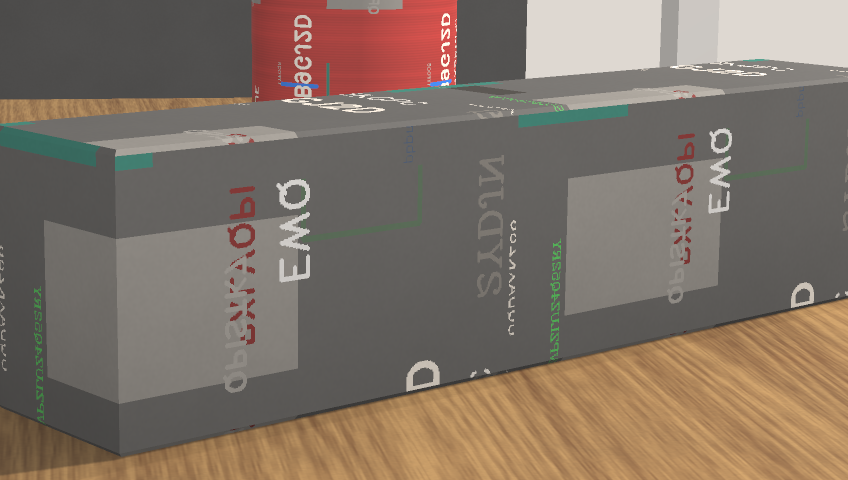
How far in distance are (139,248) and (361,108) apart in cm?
5.9

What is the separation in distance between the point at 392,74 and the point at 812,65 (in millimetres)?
103

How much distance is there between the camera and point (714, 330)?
36.5 cm

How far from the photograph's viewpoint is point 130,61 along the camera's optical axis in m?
0.894

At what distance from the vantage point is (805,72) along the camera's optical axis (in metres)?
0.391

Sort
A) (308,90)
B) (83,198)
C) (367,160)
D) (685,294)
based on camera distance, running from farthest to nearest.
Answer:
(308,90) > (685,294) > (367,160) > (83,198)

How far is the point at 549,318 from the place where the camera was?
0.337m

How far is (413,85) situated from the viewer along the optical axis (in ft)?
1.521

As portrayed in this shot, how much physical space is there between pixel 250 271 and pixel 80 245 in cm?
2.5

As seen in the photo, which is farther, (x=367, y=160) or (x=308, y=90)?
(x=308, y=90)

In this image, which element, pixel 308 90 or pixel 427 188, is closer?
pixel 427 188

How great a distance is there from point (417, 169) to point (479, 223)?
0.67 inches

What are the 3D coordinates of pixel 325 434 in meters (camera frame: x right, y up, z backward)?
(-0.015, -0.029, -0.296)

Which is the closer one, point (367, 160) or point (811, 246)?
point (367, 160)

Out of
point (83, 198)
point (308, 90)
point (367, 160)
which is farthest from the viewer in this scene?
point (308, 90)

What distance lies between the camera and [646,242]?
350 millimetres

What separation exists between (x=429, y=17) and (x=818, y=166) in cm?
11.8

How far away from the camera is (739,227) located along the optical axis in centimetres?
36.7

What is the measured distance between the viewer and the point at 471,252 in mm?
322

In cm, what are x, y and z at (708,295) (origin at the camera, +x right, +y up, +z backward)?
(5.2, -1.0, -36.4)

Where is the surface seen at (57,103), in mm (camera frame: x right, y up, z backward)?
(-127, 47, -692)

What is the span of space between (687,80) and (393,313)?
9.1 centimetres

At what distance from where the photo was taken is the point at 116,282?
277 millimetres
